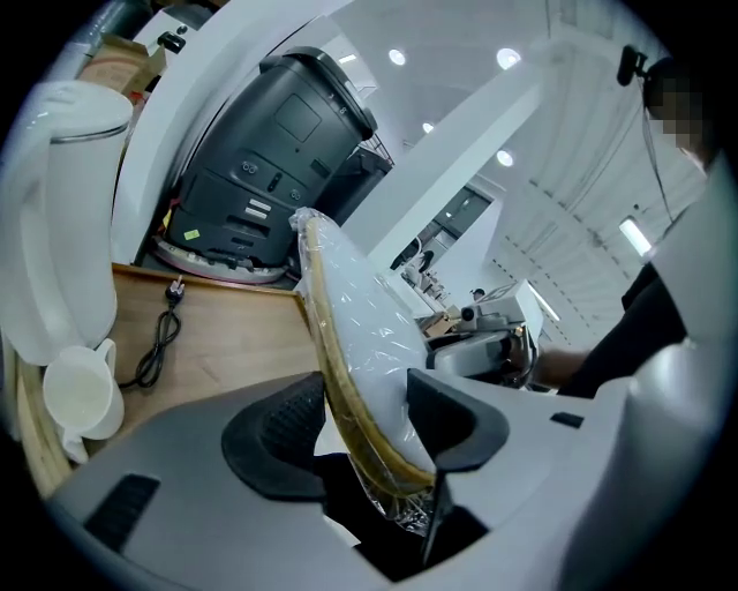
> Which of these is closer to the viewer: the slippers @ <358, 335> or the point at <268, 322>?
slippers @ <358, 335>
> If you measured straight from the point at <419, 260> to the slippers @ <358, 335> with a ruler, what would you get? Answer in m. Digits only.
3.629
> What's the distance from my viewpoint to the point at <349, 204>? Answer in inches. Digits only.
40.3
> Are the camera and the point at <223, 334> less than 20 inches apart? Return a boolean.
True
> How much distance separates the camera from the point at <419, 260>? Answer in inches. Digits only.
137.8
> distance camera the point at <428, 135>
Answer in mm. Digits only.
659
